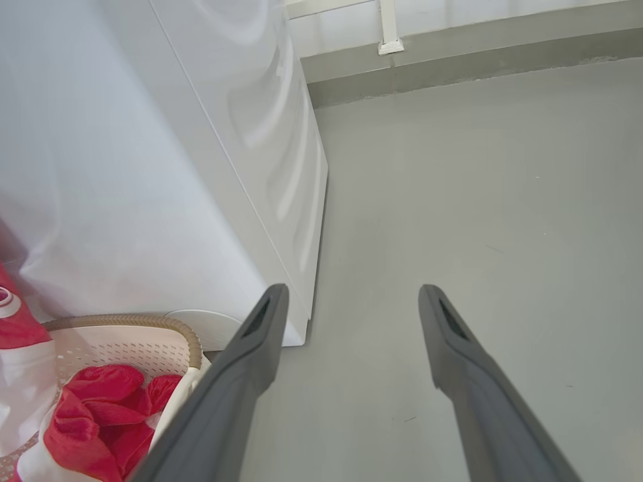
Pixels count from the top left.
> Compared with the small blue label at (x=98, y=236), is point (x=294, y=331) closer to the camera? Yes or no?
There isn't a small blue label in this view.
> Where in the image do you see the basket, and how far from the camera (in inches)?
(x=135, y=321), 14.9 in
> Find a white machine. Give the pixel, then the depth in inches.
(x=115, y=167), 9.6 in
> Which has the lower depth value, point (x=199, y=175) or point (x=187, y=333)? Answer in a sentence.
The nearer one is point (x=199, y=175).
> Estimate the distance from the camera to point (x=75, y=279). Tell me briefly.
13.8 in.
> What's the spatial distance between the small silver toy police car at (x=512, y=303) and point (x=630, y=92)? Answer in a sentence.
I can't see the small silver toy police car here.
